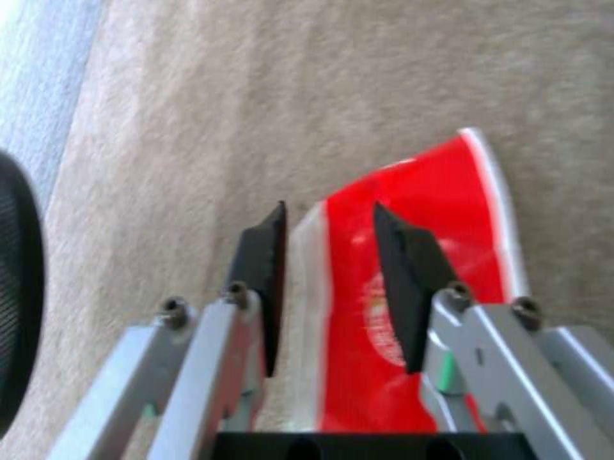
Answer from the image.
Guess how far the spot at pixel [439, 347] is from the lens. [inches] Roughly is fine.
3 inches
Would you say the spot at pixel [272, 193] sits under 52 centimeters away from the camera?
yes
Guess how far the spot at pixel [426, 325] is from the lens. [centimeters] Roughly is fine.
9 centimeters
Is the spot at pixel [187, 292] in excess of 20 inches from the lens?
no
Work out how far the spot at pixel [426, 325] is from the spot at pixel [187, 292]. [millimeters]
256 millimeters
